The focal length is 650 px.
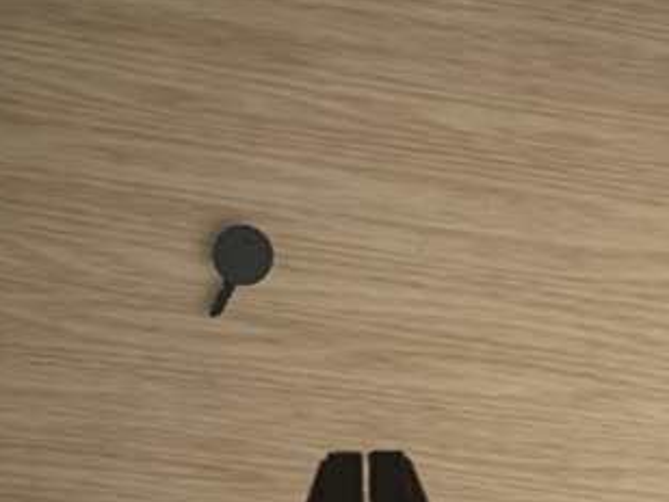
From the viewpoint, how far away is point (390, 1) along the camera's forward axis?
0.277 metres

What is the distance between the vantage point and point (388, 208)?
11.39 inches

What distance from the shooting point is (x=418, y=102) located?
11.12 inches

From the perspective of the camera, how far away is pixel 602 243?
0.290m

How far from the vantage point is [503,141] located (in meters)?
0.284

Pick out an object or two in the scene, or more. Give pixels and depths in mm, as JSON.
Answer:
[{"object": "key", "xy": [239, 260], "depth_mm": 291}]

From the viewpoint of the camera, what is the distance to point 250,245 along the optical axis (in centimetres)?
29.0
